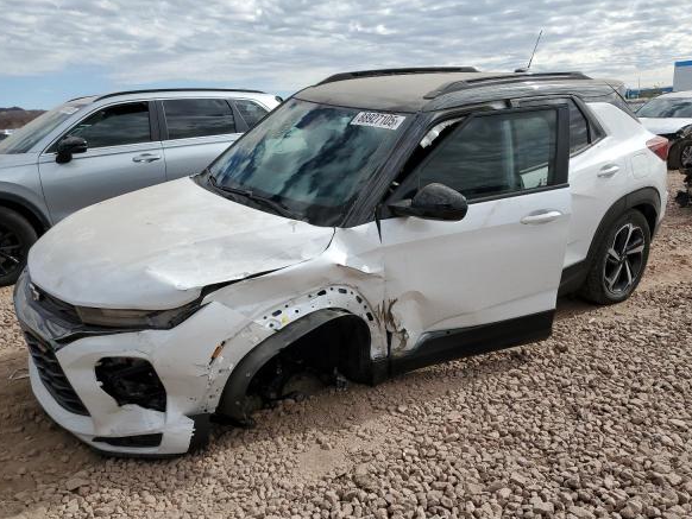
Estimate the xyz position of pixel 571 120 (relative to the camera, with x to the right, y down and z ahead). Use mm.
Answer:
(1542, -952, 4354)

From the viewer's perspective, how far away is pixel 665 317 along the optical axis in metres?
4.75

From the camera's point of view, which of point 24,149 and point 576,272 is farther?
point 24,149

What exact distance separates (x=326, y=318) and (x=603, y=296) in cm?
279

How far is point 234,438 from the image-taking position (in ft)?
10.6

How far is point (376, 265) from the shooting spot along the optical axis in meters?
3.24

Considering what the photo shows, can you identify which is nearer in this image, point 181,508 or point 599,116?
point 181,508

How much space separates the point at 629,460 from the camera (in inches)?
119

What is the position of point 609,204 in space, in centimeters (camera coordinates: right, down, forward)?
(188, -39, 455)

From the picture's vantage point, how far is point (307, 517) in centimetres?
270

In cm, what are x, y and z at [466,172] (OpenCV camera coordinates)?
(68, -49, 361)

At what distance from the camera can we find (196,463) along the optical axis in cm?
303

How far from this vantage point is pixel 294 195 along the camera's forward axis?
3.49 m

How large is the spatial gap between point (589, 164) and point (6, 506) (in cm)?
398

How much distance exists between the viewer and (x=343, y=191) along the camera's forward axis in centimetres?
335

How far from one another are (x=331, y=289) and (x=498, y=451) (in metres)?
1.15

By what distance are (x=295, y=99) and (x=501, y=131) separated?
1.49m

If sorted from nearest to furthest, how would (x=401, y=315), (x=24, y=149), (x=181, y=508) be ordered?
(x=181, y=508) < (x=401, y=315) < (x=24, y=149)

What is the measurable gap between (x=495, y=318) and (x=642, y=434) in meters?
0.99

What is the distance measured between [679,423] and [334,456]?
184 centimetres

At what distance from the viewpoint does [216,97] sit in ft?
24.8

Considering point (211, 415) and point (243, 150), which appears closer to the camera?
point (211, 415)

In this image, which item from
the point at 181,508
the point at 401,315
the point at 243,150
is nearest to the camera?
the point at 181,508
